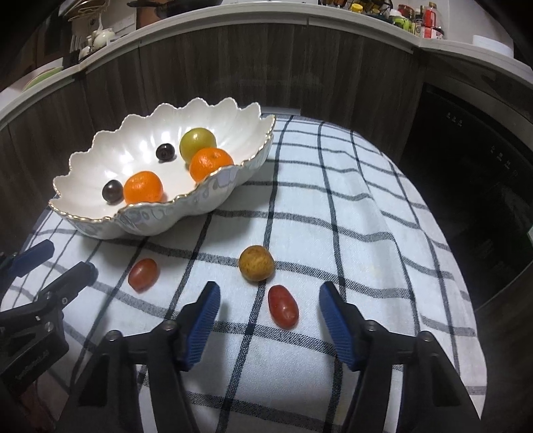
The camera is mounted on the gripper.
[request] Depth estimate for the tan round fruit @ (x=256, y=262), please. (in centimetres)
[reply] 14 cm
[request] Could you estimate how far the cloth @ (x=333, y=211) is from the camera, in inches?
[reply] 8 in
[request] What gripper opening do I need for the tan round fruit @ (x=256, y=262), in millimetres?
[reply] 24 mm
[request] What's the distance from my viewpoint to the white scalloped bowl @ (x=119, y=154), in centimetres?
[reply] 25 cm
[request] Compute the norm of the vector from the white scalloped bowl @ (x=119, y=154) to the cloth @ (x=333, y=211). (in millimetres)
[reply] 325 mm
